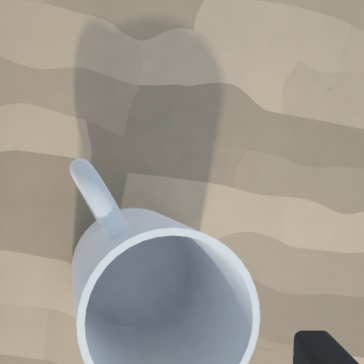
The mug at (157, 295) appears at a camera distance of 30.3 centimeters.
The depth of the spot at pixel (137, 216) is 25.1 centimeters.
Straight-line distance, the spot at pixel (4, 252) to the mug at (157, 295): 9.3 centimeters.
The distance between the lens and the spot at pixel (4, 252) is 28.6 centimeters.
From the lens, the spot at pixel (242, 242) is about 31.9 centimeters away.
The Euclidean distance from the spot at pixel (235, 33) to the spot at pixel (71, 48) measures 10.0 centimeters.
Measured point to point, the spot at pixel (215, 202) and the spot at pixel (242, 242) are 3.0 centimeters apart.
Relative to the camera, the spot at pixel (215, 202) sits at a depth of 31.4 centimeters.
